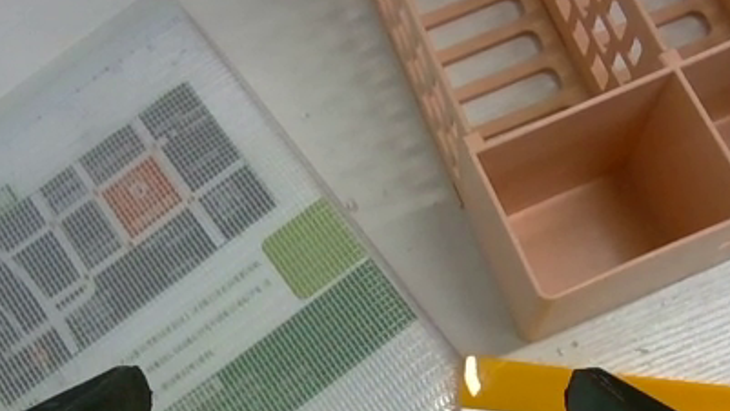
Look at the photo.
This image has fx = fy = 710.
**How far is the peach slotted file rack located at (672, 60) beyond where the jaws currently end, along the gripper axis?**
Around 5.9 inches to go.

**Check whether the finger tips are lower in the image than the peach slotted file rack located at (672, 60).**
Yes.

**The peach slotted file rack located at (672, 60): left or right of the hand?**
Right for the peach slotted file rack located at (672, 60).

